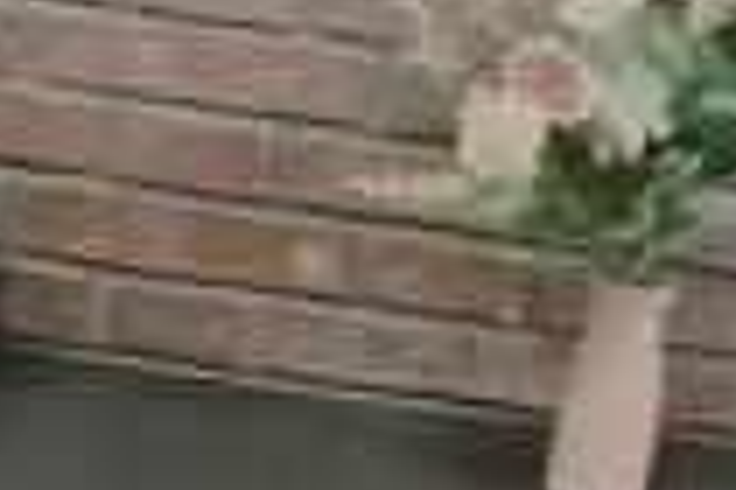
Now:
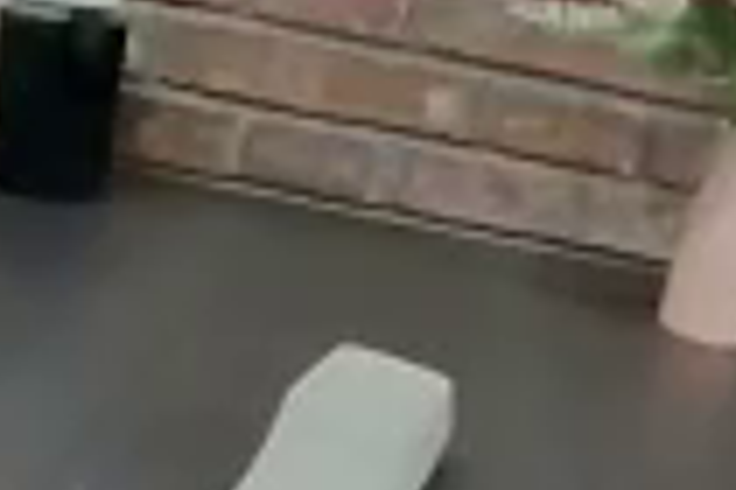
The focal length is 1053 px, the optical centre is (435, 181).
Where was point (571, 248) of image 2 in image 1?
[456, 403]
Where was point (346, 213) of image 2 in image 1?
[218, 380]
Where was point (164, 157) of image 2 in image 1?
[25, 329]
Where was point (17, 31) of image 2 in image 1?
out of view
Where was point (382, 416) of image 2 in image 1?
out of view
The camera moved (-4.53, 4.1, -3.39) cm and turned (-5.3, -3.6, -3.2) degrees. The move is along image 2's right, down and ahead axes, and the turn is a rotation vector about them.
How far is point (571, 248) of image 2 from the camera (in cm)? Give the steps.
Match in image 1: (456, 403)
Lens distortion: small
Without the rotation = (456, 403) rotated by (5.3, 3.6, 3.2) degrees = (512, 306)
Shift in x = 512 - 571 = -59 px
Pixels from centre = 512 - 435 = 77 px
Depth = (focal length × move right - pixels from centre × move ahead) / shift = (1053 × (-4.53) - 77 × (-3.39)) / (-59) = (-4770.09 - (-261.03)) / (-59) = -4509.06 / (-59) = 76.4 cm
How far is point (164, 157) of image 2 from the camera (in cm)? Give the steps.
Match in image 1: (25, 329)
Lens distortion: too large to triangulate
Depth by eye ≈ 77.4 cm
